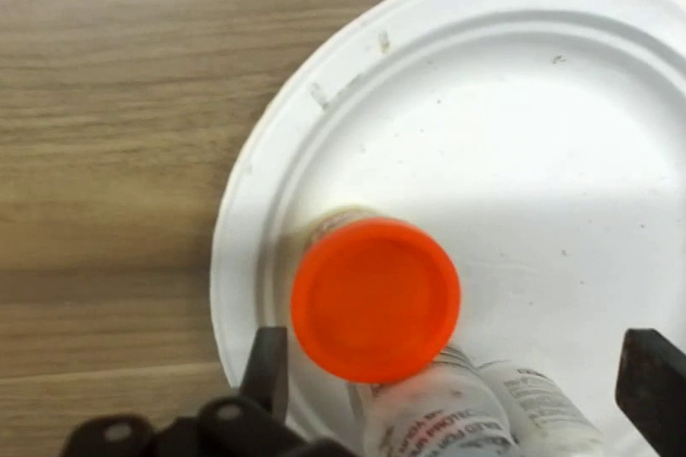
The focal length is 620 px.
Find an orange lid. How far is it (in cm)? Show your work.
Pixel: (375, 292)
Endpoints: (291, 300), (459, 300)
Size in the image = 459 - 291 = 168 px
Real size ≈ 5.0 cm
Distance from the camera = focal length * real size / size in the image = 620 * 5.0 / 168 = 18.5 cm
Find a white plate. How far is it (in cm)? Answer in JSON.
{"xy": [537, 108], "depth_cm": 22.4}
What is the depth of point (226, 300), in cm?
21.1
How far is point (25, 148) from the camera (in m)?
0.209
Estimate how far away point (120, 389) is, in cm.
24.0
